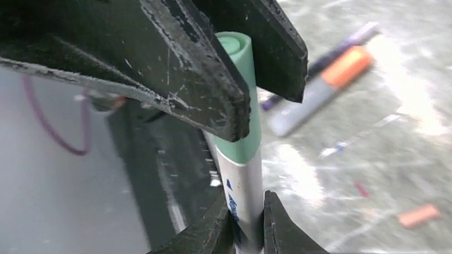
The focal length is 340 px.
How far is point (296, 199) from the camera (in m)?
0.342
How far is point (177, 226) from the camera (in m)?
0.394
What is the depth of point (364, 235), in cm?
31.0
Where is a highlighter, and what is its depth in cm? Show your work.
Position in the image: (356, 59)
Opposite edges: (273, 132), (366, 51)
Size in pixels = √((366 - 273)² + (132 - 51)²) = 123 px
True size ≈ 11.9 cm
Distance = focal length · true size / size in pixels = 340 · 11.9 / 123 = 32.9 cm
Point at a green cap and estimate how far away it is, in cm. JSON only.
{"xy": [236, 42], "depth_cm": 6.7}
